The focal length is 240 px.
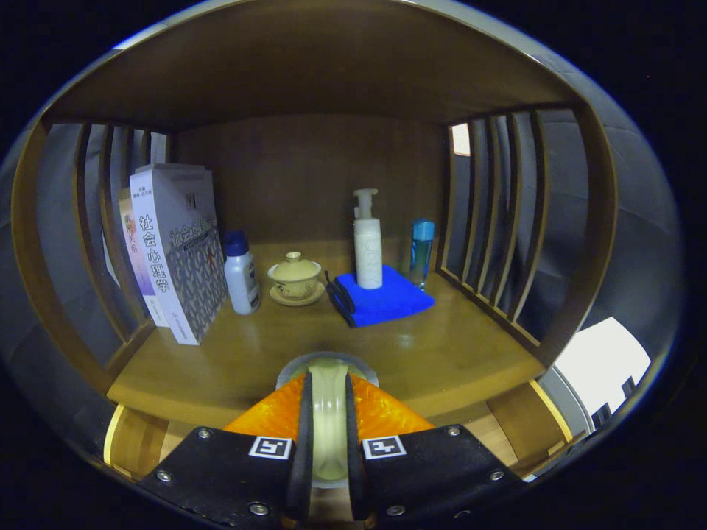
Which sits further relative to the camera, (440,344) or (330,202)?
(330,202)

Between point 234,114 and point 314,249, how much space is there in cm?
32.9

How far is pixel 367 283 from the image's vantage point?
39.2 cm

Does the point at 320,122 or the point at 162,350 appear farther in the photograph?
the point at 320,122

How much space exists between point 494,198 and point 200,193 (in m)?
0.432

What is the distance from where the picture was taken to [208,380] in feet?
0.642

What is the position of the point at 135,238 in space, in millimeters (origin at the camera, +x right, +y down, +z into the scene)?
(-276, -44, 212)

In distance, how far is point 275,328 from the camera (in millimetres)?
303

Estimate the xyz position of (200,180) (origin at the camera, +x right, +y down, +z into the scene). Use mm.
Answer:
(-217, -145, 280)

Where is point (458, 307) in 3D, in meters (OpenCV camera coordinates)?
(0.174, 0.077, 0.366)

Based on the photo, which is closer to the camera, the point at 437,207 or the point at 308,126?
the point at 308,126

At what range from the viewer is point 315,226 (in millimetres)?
431

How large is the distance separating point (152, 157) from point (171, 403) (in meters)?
0.414

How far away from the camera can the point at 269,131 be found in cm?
34.4

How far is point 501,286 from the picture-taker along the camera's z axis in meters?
0.316

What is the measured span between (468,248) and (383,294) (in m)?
0.183

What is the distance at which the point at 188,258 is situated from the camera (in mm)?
250

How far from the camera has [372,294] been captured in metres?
0.368

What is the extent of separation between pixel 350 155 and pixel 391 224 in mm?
168

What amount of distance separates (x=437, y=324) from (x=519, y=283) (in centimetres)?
13.8

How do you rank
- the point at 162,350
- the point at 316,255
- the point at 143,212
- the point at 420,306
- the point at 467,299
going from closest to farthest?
the point at 143,212 < the point at 162,350 < the point at 420,306 < the point at 467,299 < the point at 316,255

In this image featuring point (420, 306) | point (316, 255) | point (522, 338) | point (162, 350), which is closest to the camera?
point (162, 350)

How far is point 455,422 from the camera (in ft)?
0.536
